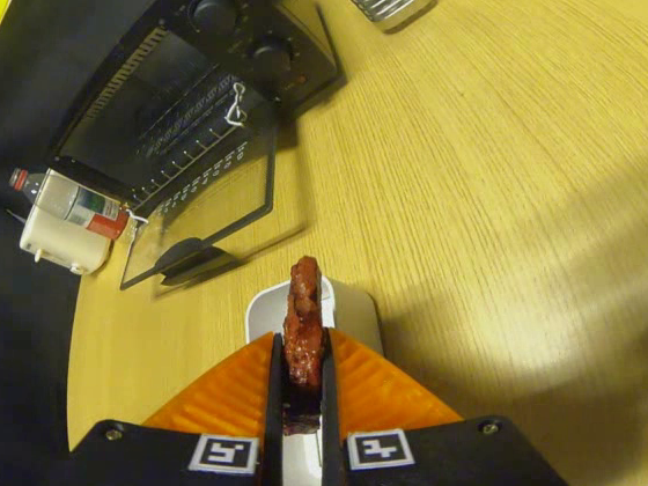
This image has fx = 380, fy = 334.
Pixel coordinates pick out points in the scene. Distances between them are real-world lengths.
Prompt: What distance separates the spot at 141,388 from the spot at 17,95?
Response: 745 millimetres.

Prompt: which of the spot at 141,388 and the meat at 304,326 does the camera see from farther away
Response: The spot at 141,388.

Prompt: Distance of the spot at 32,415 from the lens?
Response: 752 millimetres.

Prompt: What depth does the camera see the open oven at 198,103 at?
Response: 421 millimetres.

